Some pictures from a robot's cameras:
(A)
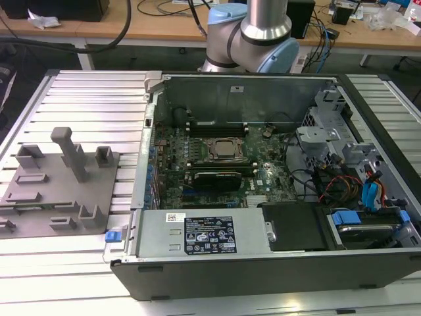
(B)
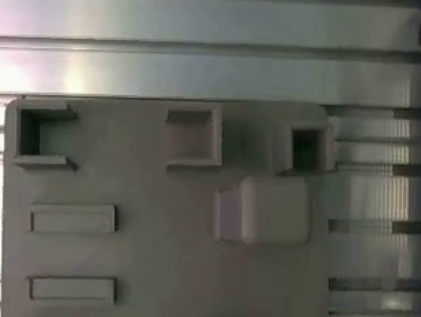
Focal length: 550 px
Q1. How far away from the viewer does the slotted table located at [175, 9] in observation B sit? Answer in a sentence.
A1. The slotted table located at [175, 9] in observation B lies at roughly 384 millimetres from the camera.

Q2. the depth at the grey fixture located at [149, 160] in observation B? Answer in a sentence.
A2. The grey fixture located at [149, 160] in observation B lies at roughly 363 millimetres from the camera.

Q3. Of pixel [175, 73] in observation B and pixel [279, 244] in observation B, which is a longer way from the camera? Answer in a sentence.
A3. When pixel [175, 73] in observation B and pixel [279, 244] in observation B are compared by camera distance, the farther is pixel [175, 73] in observation B.

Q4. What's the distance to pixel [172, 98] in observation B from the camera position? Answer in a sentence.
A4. In camera coordinates, pixel [172, 98] in observation B has a depth of 377 millimetres.

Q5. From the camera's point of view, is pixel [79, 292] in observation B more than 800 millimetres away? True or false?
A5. False.

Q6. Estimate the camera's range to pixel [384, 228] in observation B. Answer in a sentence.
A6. The distance from the camera to pixel [384, 228] in observation B comes out to 385 millimetres.

